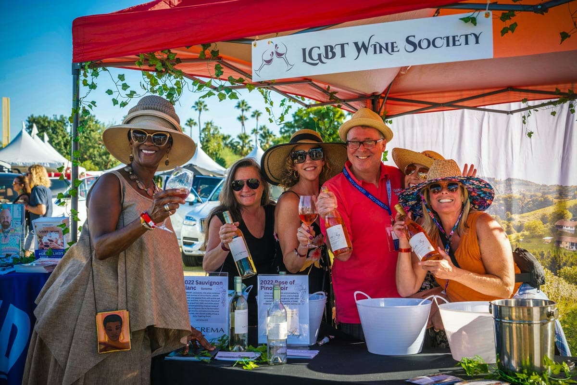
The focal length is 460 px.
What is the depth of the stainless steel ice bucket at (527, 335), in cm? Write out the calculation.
Opposite edges: (518, 298), (518, 371)
Real size ≈ 26.0 cm
Size in the image = 371 - 298 = 73 px
Depth = focal length × real size / size in the image = 460 × 26.0 / 73 = 163.8 cm
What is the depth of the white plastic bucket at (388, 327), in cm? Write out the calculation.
Opposite edges: (355, 302), (432, 302)
Real size ≈ 33.8 cm
Size in the image = 432 - 355 = 77 px
Depth = focal length × real size / size in the image = 460 × 33.8 / 77 = 201.9 cm
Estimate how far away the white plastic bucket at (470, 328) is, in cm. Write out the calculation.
Opposite edges: (460, 301), (460, 360)
Real size ≈ 24.1 cm
Size in the image = 360 - 301 = 59 px
Depth = focal length × real size / size in the image = 460 × 24.1 / 59 = 187.9 cm
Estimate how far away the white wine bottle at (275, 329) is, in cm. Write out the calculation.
Opposite edges: (277, 283), (276, 364)
Real size ≈ 34.4 cm
Size in the image = √((277 - 276)² + (364 - 283)²) = 81 px
Depth = focal length × real size / size in the image = 460 × 34.4 / 81 = 195.4 cm
